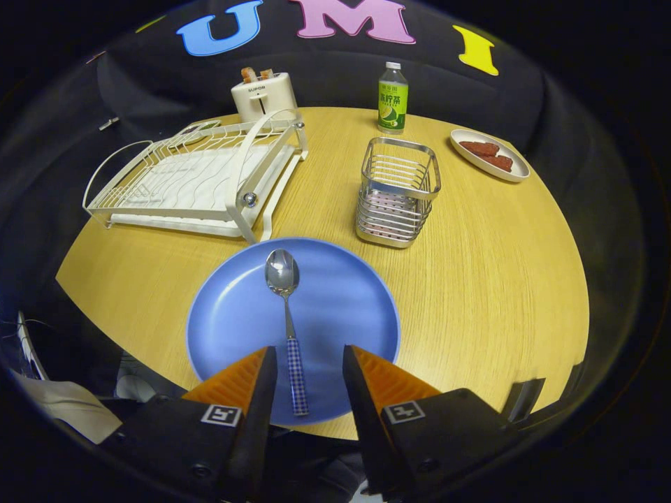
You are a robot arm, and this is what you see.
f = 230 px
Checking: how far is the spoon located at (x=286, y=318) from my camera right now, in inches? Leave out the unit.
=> 7.7
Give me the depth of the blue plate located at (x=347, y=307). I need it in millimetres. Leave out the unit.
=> 200
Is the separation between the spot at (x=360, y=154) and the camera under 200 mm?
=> Nope.
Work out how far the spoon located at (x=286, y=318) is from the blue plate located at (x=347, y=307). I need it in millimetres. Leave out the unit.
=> 55
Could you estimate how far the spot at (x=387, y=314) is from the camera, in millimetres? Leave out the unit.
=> 182
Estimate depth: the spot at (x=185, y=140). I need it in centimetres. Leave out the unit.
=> 36.8
